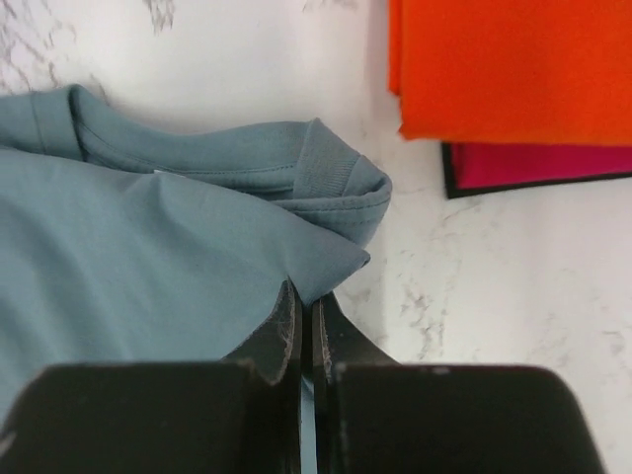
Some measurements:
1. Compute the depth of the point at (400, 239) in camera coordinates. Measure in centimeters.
25.2cm, roughly.
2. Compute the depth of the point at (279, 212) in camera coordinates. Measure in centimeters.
15.3cm, roughly.
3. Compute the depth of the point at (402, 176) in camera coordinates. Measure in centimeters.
24.9cm, roughly.
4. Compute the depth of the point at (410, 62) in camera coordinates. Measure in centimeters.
19.3cm, roughly.
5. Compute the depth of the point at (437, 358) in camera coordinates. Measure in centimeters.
26.1cm, roughly.
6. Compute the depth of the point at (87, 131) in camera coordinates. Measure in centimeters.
22.5cm, roughly.
